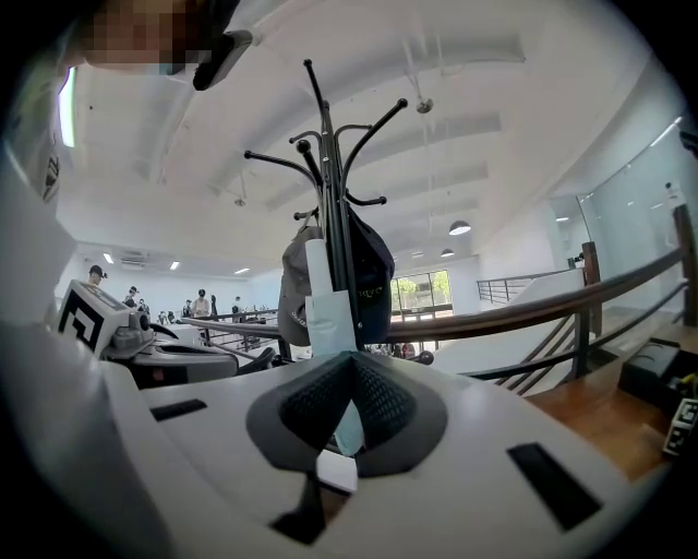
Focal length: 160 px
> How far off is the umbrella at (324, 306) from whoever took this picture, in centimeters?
Roughly 21 centimetres
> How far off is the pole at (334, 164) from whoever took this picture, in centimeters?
Roughly 32 centimetres
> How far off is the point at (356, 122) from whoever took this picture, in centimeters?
Roughly 211 centimetres
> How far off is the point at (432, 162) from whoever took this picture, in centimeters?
Roughly 290 centimetres
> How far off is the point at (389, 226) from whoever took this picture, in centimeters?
Roughly 529 centimetres
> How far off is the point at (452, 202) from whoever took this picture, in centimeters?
Roughly 405 centimetres
